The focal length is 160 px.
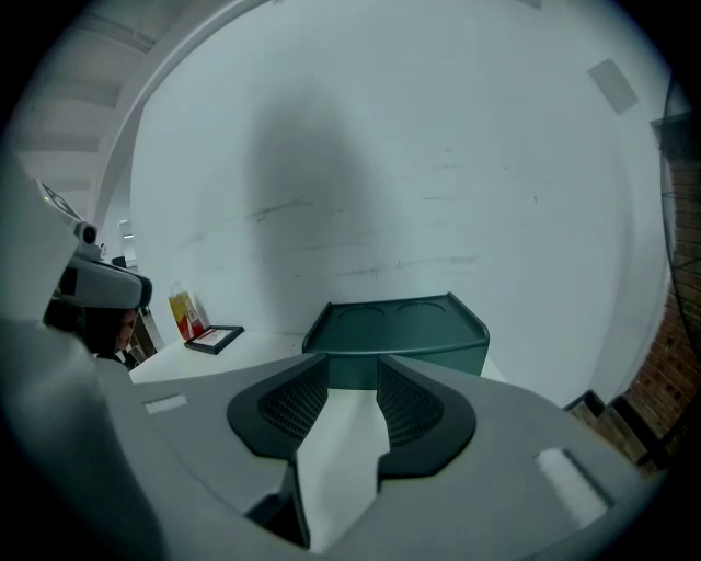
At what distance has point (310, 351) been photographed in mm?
206

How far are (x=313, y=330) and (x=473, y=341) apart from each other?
22.0 centimetres

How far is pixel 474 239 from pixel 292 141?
40.1cm

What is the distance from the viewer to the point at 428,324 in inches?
8.93

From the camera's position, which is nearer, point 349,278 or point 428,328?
point 428,328

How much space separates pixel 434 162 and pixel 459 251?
16.9 cm

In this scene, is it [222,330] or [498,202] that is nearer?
[498,202]

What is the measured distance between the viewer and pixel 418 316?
0.254 m

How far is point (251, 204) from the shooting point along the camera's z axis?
1.017ft

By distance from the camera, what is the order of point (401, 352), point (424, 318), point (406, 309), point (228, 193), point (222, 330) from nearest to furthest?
1. point (401, 352)
2. point (424, 318)
3. point (406, 309)
4. point (228, 193)
5. point (222, 330)

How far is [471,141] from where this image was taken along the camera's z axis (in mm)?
217

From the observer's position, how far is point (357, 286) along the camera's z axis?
322 millimetres

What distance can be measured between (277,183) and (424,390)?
0.378m

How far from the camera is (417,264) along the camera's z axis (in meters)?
0.295

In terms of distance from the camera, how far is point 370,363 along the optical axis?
194 millimetres

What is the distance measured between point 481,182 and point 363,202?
229mm

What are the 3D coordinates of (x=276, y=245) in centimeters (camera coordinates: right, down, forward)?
(-15.7, -6.6, 32.5)

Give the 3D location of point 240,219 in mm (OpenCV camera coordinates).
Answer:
(-252, -131, 323)

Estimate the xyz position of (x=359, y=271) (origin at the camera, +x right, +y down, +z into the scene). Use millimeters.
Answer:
(15, -12, 314)

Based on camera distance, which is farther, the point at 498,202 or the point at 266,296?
the point at 266,296

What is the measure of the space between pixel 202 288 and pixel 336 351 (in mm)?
480

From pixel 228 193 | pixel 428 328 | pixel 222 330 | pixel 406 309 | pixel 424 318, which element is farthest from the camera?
pixel 222 330

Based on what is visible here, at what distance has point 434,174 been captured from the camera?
0.249 m
